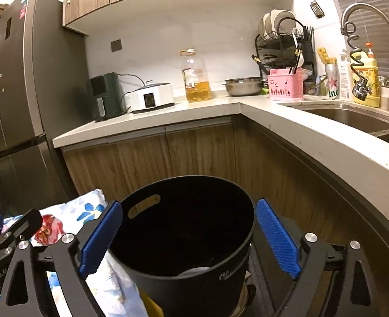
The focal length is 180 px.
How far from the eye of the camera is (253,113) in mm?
553

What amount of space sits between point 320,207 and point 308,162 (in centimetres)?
9.6

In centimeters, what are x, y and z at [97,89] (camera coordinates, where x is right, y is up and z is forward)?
(-62.3, 44.1, 97.7)

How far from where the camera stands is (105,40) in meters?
1.050

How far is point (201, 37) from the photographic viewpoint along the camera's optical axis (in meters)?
1.085

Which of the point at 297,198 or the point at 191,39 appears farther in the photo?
the point at 191,39

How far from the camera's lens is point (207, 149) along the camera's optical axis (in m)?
0.809

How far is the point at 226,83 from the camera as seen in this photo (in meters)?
1.065

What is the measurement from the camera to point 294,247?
6.6cm

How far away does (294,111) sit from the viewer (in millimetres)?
416

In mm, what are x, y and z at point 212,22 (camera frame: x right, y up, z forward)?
(136, 989, 1038)

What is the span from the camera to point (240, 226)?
1.002 ft

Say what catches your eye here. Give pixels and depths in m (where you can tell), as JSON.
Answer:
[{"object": "L-shaped counter", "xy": [310, 130], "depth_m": 0.252}, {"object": "fridge", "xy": [21, 83]}, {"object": "black bin", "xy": [189, 230], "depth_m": 0.391}, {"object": "sink", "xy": [348, 115]}]

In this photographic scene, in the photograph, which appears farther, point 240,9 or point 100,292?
point 240,9

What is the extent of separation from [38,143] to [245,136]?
101.5 centimetres

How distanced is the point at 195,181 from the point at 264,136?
34.2 centimetres

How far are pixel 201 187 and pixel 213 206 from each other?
46mm

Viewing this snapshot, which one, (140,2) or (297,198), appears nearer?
(297,198)
